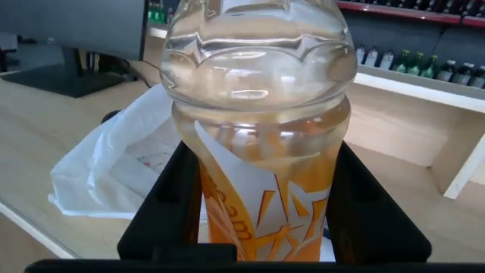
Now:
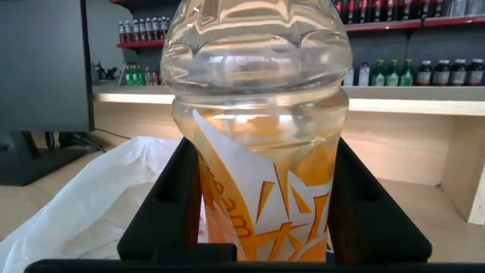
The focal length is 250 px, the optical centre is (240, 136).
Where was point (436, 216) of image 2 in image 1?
[420, 188]
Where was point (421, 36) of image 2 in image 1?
[455, 33]
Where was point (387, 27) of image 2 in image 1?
[423, 17]
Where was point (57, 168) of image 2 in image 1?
[101, 89]
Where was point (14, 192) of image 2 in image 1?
[68, 101]
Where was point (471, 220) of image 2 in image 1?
[446, 194]
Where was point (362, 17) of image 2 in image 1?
[402, 2]
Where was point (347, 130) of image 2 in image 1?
[362, 107]
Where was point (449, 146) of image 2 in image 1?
[448, 136]
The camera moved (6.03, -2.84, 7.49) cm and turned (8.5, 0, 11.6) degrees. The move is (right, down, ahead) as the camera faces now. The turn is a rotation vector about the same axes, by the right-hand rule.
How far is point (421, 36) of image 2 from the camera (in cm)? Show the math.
Same point in image 1: (455, 33)
Lens distortion: small
With the camera's turn undone = (455, 33) rotated by (-8.5, 0, -11.6) degrees = (422, 36)
Disparity in x = 422 - 421 = 1 px, too small to triangulate
Depth by eye ≈ 159.5 cm
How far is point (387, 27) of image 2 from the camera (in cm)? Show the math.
Same point in image 1: (423, 17)
Lens distortion: small
With the camera's turn undone = (423, 17) rotated by (-8.5, 0, -11.6) degrees = (389, 28)
Disparity in x = 389 - 387 = 2 px, too small to triangulate
Depth by eye ≈ 150.9 cm
